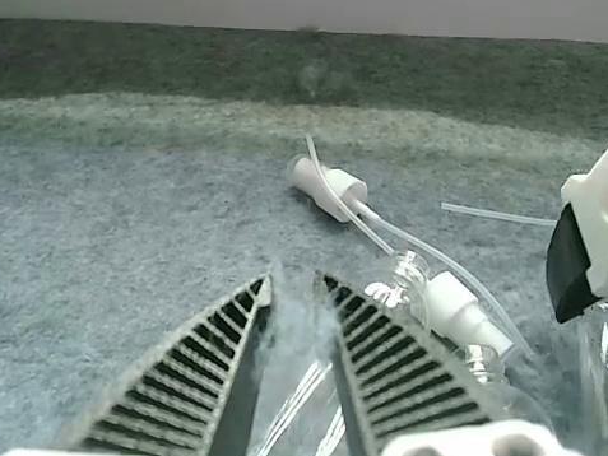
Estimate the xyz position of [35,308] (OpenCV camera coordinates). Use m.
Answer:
(-0.116, 0.035, 0.252)

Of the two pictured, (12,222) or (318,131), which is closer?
(12,222)

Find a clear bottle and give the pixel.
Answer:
[408,271]

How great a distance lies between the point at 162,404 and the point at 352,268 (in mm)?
180

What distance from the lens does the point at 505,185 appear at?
31.3 cm

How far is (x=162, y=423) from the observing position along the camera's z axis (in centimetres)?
9.1

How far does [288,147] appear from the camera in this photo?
1.107ft

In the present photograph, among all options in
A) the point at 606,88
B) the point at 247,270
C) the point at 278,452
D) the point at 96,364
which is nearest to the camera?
the point at 278,452

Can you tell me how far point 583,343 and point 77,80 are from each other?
0.34 m

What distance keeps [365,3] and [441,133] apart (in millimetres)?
136

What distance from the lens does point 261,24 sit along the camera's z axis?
0.44 m

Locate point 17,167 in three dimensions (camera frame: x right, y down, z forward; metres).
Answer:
(-0.160, -0.034, 0.322)

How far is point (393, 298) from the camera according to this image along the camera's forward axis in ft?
0.73

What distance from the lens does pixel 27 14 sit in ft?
1.48

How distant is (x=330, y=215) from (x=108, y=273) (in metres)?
0.11

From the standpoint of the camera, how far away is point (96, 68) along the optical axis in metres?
0.40

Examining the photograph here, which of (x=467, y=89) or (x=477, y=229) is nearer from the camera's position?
(x=477, y=229)

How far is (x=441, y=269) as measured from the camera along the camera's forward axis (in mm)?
270
